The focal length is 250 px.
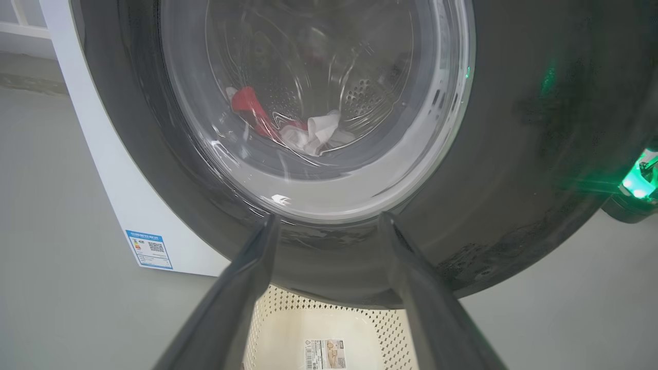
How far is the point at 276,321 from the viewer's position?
485 mm

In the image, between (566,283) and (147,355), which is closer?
(147,355)

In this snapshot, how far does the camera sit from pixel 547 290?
682mm

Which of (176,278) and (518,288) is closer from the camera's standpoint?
(176,278)

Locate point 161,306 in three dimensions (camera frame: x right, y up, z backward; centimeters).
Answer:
(-33.0, -25.0, -47.6)

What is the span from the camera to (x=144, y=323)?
0.446 metres

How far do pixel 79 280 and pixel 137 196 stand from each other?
11.29 inches

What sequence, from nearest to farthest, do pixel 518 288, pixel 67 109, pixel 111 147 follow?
1. pixel 111 147
2. pixel 518 288
3. pixel 67 109

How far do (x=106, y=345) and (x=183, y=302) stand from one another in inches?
5.21

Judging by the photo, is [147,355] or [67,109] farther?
[67,109]

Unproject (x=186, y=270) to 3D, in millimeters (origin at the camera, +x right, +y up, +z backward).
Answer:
(-300, -192, -515)

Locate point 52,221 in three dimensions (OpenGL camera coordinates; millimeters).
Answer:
(-676, -101, -568)

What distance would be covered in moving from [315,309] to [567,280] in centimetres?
79.4

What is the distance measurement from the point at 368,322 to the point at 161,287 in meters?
0.439

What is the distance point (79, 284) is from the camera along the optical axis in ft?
1.554

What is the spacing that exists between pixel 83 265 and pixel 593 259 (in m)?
1.480

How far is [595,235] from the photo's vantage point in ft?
2.913

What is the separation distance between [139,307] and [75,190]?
0.440 m

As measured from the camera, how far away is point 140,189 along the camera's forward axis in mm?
381

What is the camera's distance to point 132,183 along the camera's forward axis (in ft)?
1.228

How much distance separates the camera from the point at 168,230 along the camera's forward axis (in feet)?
1.439

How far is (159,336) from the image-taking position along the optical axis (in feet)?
1.423

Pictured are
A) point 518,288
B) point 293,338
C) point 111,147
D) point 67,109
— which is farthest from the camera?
point 67,109
